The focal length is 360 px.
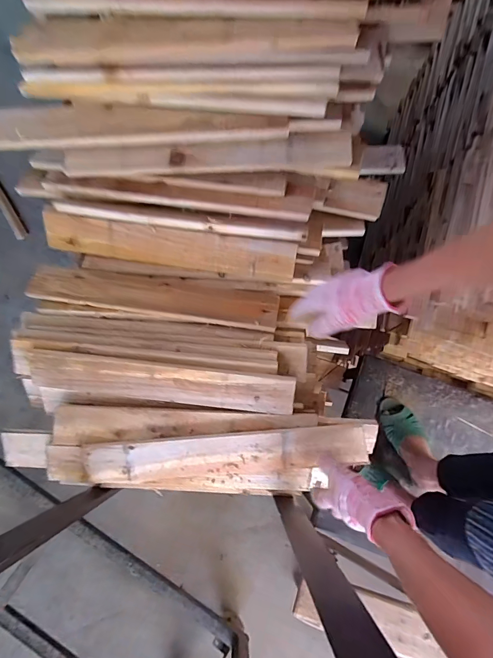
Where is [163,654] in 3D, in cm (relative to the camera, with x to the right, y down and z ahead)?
(-32.9, 129.5, 144.2)

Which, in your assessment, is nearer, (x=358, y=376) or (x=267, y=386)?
(x=267, y=386)

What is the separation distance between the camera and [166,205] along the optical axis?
68.5 cm

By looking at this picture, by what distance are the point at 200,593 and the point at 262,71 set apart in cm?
171.2

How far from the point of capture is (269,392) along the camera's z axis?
638 millimetres

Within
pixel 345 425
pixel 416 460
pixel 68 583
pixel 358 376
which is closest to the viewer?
pixel 345 425

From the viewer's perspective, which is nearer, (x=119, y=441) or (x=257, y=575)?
(x=119, y=441)

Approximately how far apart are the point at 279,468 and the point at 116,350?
1.188ft

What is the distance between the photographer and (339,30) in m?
0.512

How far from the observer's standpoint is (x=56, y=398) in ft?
2.229

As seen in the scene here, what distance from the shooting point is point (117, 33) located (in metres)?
0.547

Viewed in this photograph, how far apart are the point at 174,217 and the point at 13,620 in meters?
1.559

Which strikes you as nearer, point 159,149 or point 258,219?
point 159,149

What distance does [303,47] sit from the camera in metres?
0.517

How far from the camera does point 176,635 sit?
1.478m

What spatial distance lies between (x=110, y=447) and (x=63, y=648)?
3.988 ft

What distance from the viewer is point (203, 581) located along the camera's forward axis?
4.819ft

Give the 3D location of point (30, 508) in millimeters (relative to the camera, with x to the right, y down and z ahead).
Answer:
(-933, 772, 1563)

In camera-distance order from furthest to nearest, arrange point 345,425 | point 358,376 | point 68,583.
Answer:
1. point 68,583
2. point 358,376
3. point 345,425

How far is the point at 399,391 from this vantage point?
100.6 cm

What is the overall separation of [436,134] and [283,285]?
951mm

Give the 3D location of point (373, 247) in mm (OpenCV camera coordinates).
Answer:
(546, -352, 1562)

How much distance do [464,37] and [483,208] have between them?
929mm
